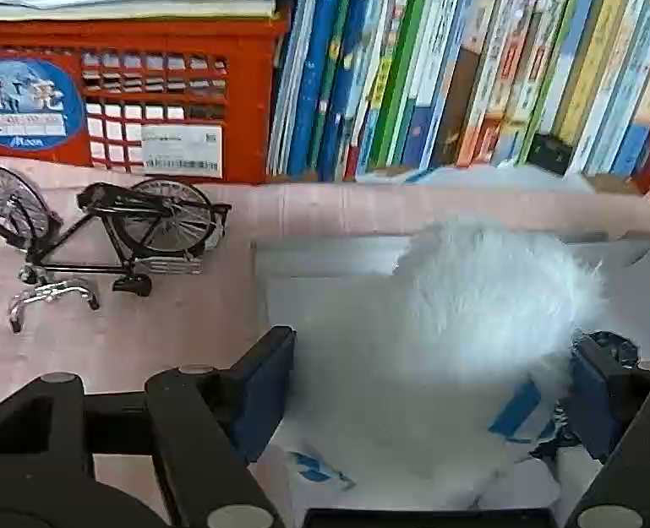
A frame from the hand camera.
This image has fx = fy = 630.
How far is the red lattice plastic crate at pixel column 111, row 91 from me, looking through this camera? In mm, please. 410 millimetres
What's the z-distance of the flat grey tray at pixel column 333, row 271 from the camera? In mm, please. 399 millimetres
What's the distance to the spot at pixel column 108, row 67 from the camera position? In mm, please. 396 millimetres
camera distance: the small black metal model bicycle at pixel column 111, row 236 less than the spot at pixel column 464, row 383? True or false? false
